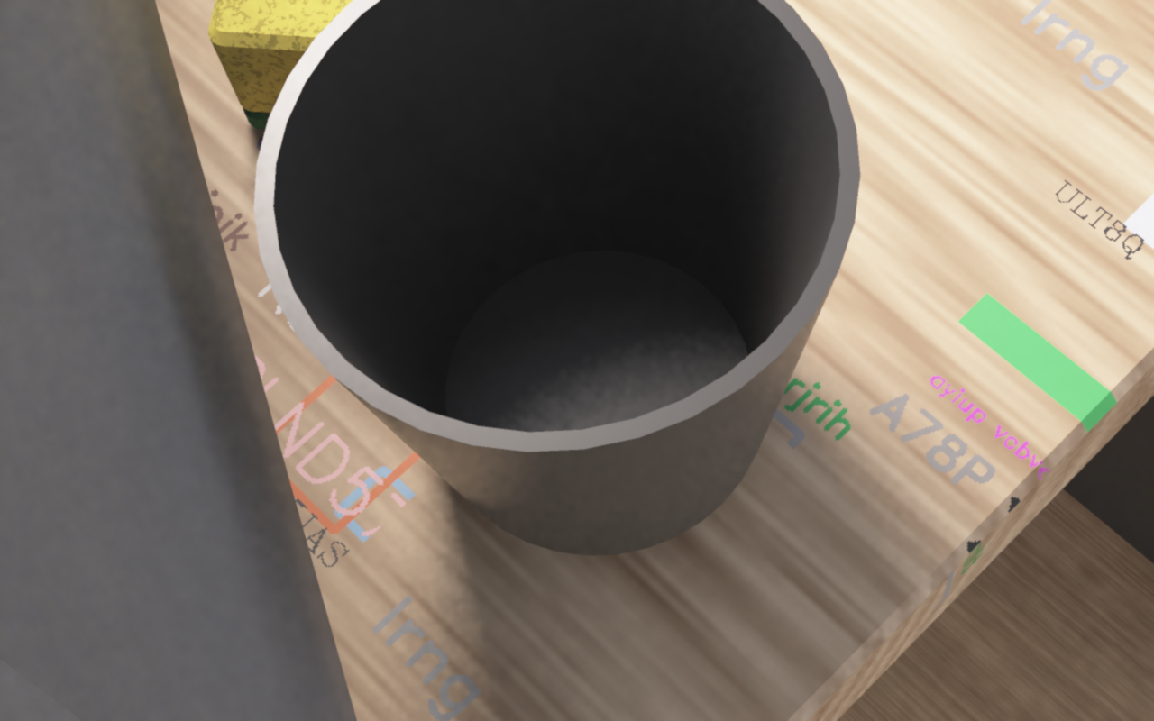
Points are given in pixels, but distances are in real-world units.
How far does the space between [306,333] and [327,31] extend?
5.3 cm

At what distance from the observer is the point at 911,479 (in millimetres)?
357

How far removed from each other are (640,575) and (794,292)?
0.065 m

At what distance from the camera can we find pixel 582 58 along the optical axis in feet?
1.094

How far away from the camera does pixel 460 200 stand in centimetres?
35.3

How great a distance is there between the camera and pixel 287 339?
15.02 inches

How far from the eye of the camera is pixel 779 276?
33.5 cm

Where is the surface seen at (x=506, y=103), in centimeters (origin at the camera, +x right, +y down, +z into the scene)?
(-1.2, -4.5, 34.0)

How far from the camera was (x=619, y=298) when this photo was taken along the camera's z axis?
1.227ft

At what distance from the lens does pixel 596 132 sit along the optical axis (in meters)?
0.349

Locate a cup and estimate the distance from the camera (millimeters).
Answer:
(563, 242), 375 millimeters

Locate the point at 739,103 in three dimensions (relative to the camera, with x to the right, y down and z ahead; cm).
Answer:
(2.7, -4.3, 32.4)

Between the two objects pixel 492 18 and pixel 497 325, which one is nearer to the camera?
pixel 492 18

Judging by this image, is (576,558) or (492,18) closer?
(492,18)

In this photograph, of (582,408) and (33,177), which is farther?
(582,408)

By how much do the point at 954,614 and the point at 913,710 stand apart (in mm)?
66

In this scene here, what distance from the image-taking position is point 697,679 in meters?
0.346

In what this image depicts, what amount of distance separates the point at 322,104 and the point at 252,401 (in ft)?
0.222
